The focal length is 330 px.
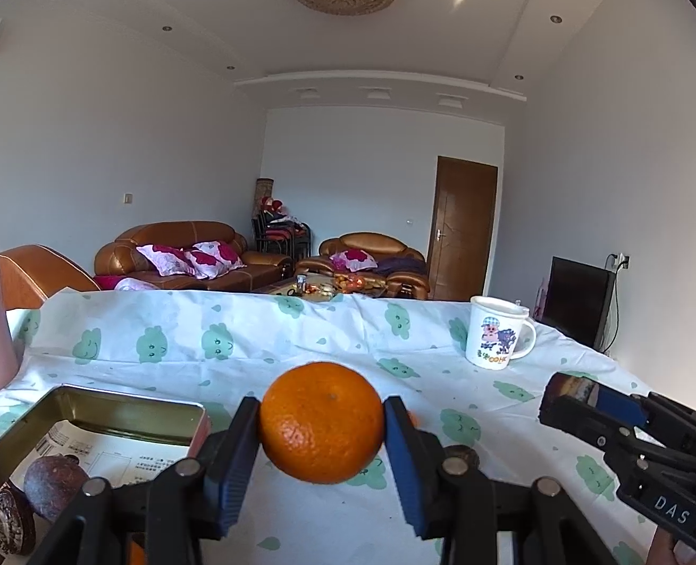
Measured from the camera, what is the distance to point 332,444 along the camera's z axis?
9.2 cm

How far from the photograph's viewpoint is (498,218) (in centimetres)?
421.7

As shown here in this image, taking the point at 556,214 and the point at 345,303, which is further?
the point at 556,214

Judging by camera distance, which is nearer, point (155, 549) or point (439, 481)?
point (155, 549)

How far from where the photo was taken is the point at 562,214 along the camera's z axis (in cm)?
239.3

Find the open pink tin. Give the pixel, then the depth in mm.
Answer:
(65, 399), 186 mm

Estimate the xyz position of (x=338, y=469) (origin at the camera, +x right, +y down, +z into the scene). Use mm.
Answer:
(-2, 59, 91)

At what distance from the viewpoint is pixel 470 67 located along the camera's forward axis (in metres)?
2.868

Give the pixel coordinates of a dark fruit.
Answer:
(463,453)

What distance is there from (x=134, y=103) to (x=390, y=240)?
3.352 metres

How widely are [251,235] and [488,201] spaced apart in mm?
3443

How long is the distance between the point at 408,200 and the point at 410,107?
1423 millimetres

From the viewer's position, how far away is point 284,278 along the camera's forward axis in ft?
12.143

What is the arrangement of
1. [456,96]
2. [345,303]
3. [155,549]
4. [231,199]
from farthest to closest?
1. [231,199]
2. [456,96]
3. [345,303]
4. [155,549]

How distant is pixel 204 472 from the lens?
67 mm

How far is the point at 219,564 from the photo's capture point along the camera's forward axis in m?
0.120

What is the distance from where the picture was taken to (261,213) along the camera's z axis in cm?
432.7

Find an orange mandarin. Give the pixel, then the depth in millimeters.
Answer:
[321,421], 95 millimeters

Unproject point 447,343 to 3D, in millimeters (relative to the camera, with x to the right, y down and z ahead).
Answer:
(170, 100, 529)

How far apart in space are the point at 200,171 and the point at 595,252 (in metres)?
3.930
